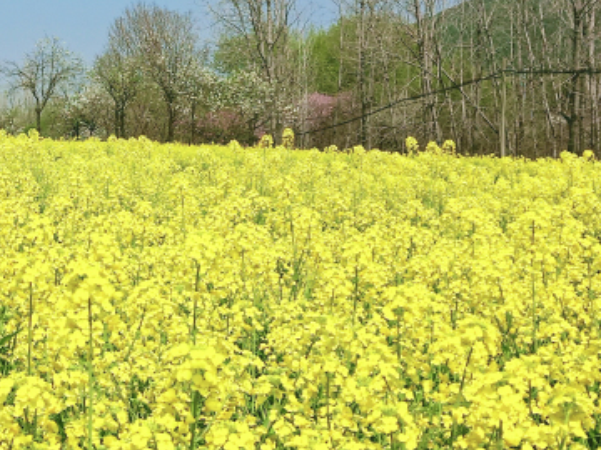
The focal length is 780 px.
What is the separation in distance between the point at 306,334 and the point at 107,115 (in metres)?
57.1

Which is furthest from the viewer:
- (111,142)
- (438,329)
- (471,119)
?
(471,119)

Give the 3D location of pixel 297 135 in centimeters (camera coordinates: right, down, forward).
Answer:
(-36, -448, 4070)

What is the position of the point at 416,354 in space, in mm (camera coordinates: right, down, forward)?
(666, 796, 5044)

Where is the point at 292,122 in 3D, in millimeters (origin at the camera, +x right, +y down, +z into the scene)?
(-597, -5057, 39929)

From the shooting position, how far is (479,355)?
4547 millimetres

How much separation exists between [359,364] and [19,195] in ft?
26.5

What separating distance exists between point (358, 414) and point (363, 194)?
941cm

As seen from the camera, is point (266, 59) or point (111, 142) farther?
point (266, 59)

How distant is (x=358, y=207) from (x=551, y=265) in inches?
175

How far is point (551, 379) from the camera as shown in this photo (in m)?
5.30

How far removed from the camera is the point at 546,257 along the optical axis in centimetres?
723

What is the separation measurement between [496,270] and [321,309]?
141 cm

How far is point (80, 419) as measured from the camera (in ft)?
11.9

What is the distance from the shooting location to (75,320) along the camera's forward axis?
397 cm

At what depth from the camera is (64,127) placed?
200 feet

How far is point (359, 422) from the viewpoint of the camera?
3948 mm

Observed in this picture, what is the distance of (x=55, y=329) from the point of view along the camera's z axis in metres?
4.00

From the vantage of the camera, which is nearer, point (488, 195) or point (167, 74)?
point (488, 195)

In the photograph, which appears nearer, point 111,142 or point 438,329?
point 438,329

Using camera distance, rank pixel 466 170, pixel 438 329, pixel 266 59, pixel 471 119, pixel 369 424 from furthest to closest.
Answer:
1. pixel 471 119
2. pixel 266 59
3. pixel 466 170
4. pixel 438 329
5. pixel 369 424

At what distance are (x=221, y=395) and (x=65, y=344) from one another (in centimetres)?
98

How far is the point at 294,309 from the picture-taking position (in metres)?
5.43
